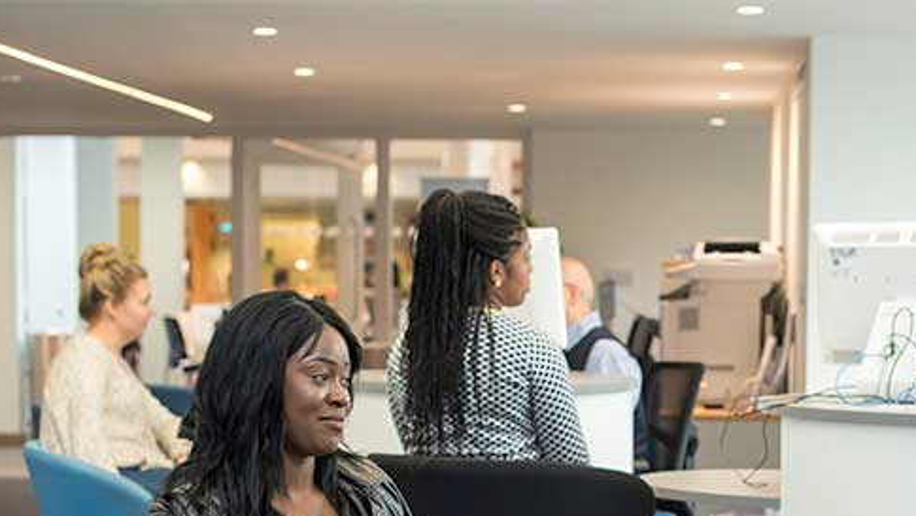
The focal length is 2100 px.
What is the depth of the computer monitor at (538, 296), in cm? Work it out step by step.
Endpoints: (548, 226), (556, 347)
True size: about 38.3 cm
Size in pixels = sqrt((556 - 548)^2 + (347 - 226)^2) = 121 px
Depth = focal length * true size / size in pixels = 2100 * 38.3 / 121 = 664.7 cm
